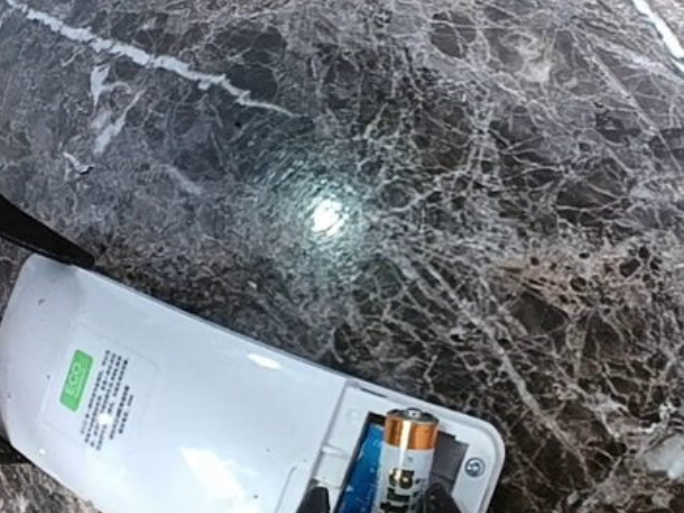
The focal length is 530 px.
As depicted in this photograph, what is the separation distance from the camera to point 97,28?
194mm

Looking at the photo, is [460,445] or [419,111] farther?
[419,111]

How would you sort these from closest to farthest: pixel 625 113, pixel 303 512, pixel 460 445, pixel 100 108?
pixel 303 512, pixel 460 445, pixel 625 113, pixel 100 108

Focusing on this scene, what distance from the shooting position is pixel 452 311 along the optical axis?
4.91 inches

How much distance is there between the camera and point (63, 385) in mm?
122

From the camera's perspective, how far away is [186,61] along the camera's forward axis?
17.3 centimetres

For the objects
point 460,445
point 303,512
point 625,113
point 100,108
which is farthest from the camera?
point 100,108

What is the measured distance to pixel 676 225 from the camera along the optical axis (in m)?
0.117

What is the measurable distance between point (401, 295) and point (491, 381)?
3.0cm

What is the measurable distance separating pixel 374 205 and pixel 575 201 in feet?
0.171

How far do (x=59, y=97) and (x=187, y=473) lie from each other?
155 mm

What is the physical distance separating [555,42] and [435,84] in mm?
40

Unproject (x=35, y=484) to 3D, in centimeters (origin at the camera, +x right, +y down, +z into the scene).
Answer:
(-9.4, 6.9, 13.5)

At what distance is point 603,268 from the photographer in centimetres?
11.9

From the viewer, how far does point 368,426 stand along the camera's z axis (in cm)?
10.6

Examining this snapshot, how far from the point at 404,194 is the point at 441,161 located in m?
0.014

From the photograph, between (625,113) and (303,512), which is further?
(625,113)

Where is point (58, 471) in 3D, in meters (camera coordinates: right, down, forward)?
(-0.073, 0.055, 0.116)

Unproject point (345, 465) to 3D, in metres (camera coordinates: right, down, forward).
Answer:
(0.000, 0.043, 0.104)

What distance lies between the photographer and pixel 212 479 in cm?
10.8

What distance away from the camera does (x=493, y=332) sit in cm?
12.1

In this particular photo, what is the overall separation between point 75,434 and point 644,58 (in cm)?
18.8
